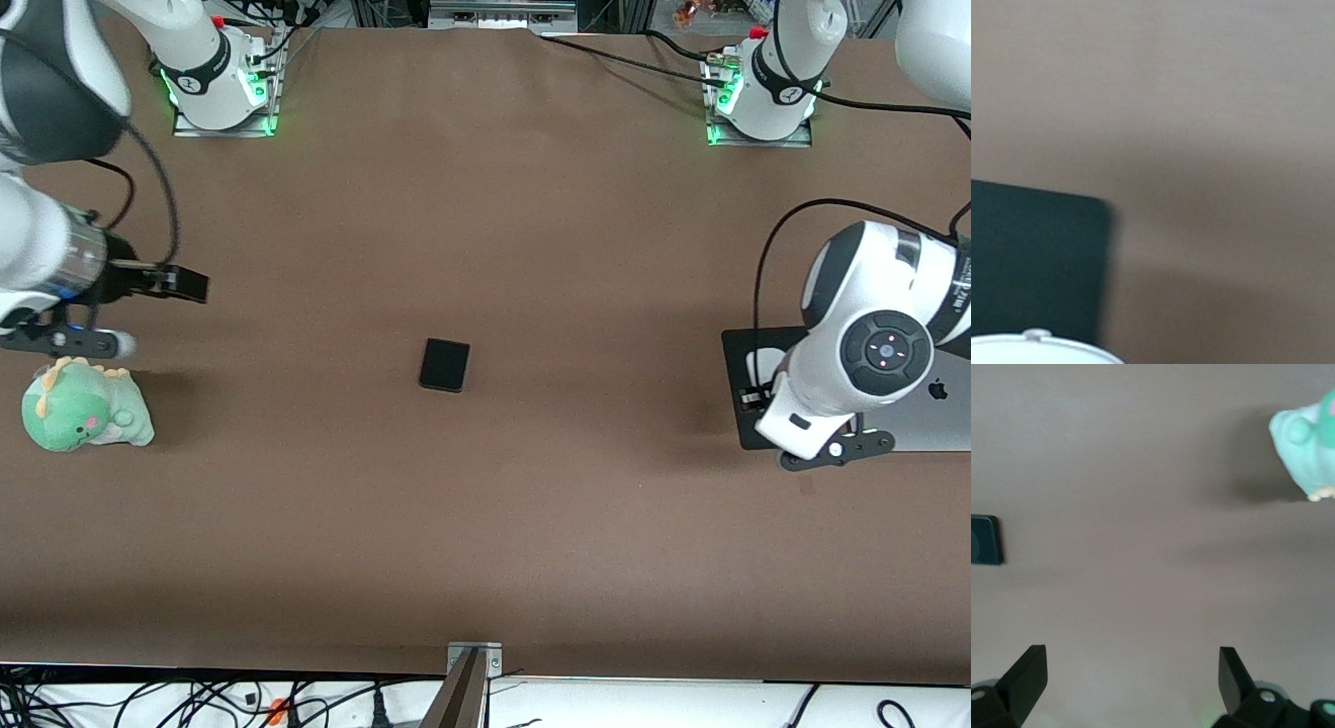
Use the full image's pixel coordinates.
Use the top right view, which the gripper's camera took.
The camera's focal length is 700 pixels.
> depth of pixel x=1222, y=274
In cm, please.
About 33.1 centimeters.
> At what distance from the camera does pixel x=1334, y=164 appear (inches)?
About 12.6 inches.
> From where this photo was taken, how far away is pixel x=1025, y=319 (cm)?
About 34.0 centimeters.
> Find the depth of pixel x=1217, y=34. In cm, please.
About 31.5 centimeters.
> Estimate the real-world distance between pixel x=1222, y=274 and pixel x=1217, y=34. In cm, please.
About 10.8 centimeters.
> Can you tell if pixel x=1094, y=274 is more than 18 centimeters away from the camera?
Yes.
